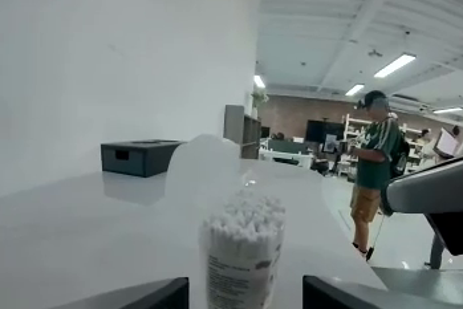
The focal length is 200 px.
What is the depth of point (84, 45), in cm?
31.2
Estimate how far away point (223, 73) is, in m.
1.167
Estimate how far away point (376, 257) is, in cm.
182.5
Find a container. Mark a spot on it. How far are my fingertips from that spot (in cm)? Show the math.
Where the fingertips would meet: pixel (263, 273), depth ≈ 11.0 cm
Container: pixel (242, 264), depth ≈ 9.0 cm
Forward = object depth - fingertip depth = 9.0 - 11.0 = -2.0 cm
Right of the fingertips ≈ -1.2 cm
Down from the fingertips ≈ -1.5 cm
Distance = √(forward² + right² + down²) = √((-2.0)² + (-1.2)² + (-1.5)²) = 2.8 cm
